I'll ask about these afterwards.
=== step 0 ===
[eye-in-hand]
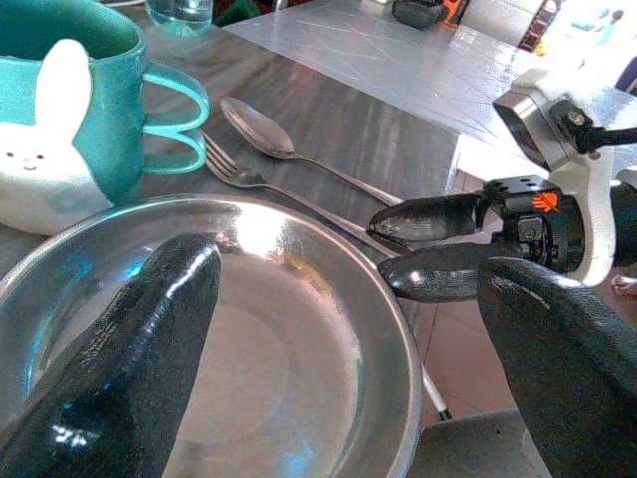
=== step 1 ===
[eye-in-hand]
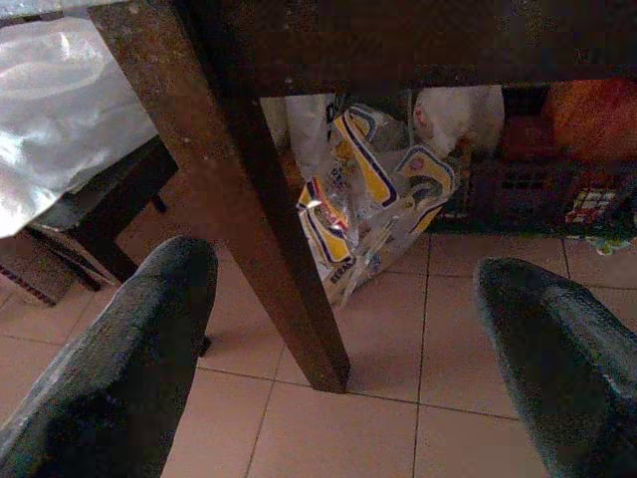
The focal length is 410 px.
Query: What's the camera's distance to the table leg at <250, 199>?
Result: about 13.6 inches
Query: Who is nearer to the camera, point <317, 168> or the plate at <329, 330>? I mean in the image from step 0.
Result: the plate at <329, 330>
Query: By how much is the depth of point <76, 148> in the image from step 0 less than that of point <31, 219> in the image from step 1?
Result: 15.4 inches
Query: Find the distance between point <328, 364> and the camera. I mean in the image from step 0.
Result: about 7.5 inches
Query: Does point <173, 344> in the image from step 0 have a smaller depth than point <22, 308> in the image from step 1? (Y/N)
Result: Y
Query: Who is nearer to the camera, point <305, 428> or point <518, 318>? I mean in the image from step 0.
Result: point <518, 318>
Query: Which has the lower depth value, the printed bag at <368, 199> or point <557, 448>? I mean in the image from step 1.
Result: point <557, 448>
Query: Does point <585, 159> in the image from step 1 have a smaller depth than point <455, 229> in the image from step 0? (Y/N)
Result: N
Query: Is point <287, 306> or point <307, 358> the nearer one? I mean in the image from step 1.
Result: point <287, 306>
